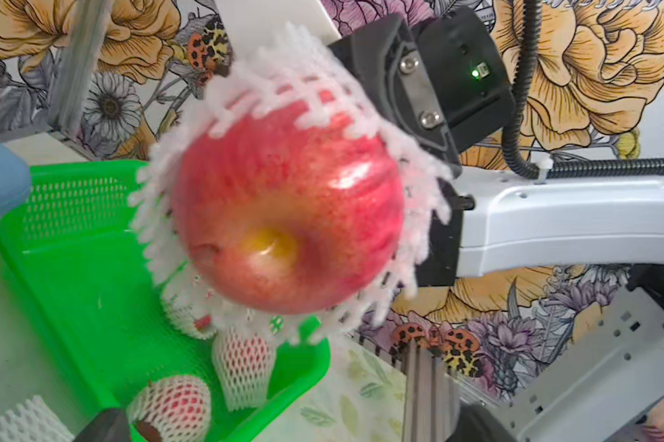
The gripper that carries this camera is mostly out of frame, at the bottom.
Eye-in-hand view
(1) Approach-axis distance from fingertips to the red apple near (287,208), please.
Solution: 2.6 centimetres.
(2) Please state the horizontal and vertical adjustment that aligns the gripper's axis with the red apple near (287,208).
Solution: Left 0.2 centimetres and up 3.6 centimetres.
